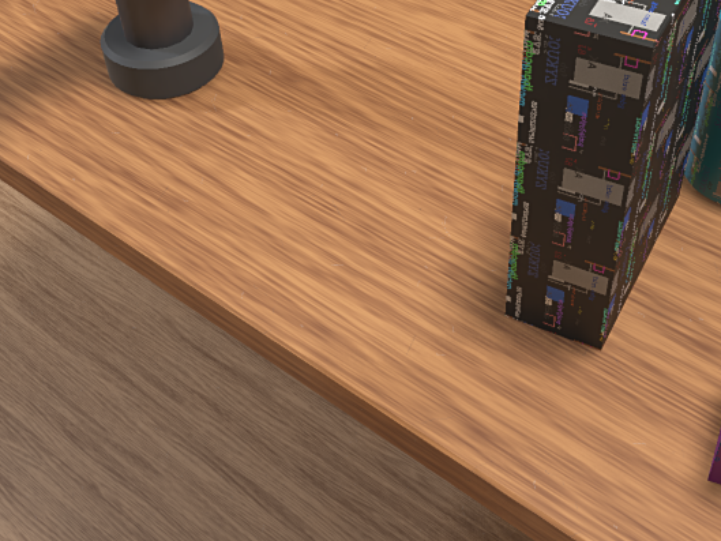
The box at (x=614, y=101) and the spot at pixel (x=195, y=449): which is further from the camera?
It's the spot at pixel (x=195, y=449).
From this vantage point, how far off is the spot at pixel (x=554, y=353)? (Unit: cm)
The camera is 61.8 cm from the spot at pixel (x=554, y=353).
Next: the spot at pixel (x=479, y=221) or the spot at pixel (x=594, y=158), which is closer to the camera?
The spot at pixel (x=594, y=158) is nearer the lens.
